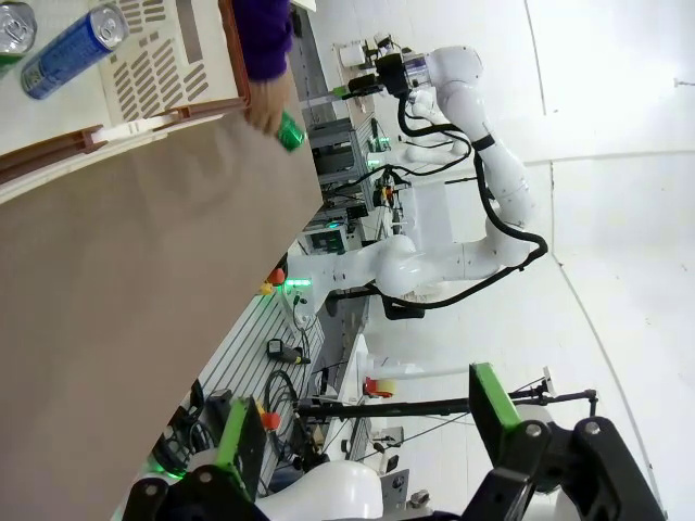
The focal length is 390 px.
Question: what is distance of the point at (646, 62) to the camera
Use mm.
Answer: 2323

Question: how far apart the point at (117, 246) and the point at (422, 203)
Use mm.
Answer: 2116

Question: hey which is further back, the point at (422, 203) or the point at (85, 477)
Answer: point at (422, 203)

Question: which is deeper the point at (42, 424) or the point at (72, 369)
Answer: point at (72, 369)

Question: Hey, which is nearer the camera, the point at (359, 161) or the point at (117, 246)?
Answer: point at (117, 246)

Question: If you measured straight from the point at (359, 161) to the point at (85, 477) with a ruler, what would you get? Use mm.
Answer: 1749

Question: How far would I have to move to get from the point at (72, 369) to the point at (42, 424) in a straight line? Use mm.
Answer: 64

